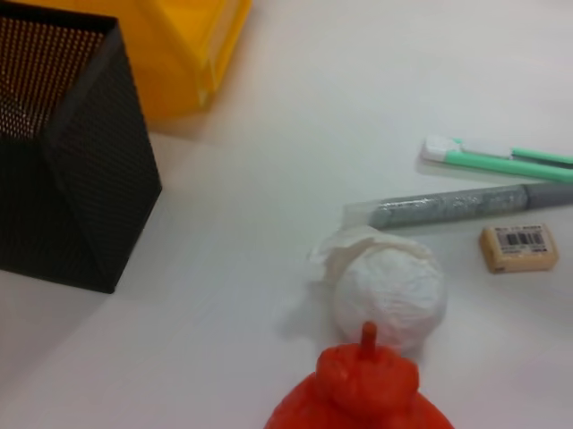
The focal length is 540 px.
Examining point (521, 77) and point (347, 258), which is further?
point (521, 77)

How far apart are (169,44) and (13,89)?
0.08 meters

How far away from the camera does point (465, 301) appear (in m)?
0.27

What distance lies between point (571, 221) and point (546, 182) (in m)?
0.03

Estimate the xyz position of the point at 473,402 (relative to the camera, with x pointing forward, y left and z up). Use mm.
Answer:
(244, -85, -83)

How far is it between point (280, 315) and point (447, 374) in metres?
0.08

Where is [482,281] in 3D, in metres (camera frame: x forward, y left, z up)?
(0.280, -0.103, -0.033)

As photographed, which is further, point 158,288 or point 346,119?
point 346,119

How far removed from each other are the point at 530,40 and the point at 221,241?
0.27m

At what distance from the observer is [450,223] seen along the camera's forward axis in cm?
30.1

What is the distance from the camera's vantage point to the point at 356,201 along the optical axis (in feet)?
1.01

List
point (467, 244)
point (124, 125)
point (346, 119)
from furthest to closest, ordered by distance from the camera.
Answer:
point (346, 119)
point (467, 244)
point (124, 125)

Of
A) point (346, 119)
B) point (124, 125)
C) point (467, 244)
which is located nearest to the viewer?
point (124, 125)

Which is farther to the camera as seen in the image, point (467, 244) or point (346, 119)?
point (346, 119)

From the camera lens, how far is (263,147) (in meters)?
0.34

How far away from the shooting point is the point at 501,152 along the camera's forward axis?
1.049 ft

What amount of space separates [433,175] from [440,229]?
3.8cm

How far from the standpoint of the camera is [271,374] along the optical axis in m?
0.25

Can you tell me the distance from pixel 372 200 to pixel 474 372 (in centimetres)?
10.3

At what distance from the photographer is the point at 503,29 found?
0.40 metres

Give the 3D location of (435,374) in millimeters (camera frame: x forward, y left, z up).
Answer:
(251, -71, -72)

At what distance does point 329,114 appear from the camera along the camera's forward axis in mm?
351

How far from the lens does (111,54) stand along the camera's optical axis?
0.728 ft
